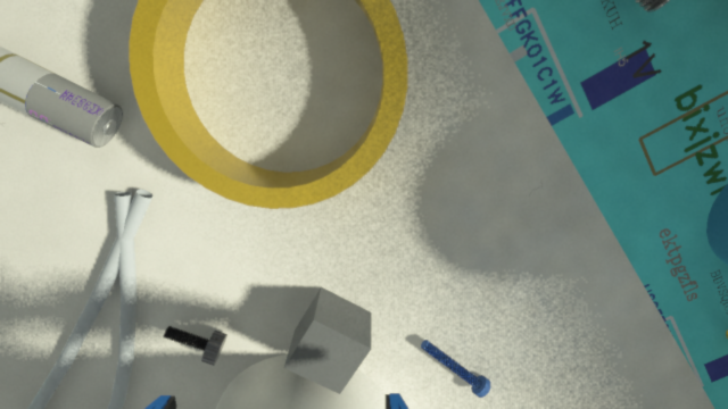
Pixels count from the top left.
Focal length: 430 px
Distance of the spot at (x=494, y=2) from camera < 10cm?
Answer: no
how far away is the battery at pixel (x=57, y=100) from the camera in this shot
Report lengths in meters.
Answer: 0.150m
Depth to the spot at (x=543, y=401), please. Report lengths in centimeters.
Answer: 20.9cm
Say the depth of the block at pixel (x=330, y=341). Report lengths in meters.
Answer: 0.169m
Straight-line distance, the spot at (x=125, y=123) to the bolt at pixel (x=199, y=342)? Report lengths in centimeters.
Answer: 9.9cm
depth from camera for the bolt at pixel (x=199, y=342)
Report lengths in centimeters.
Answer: 19.1cm
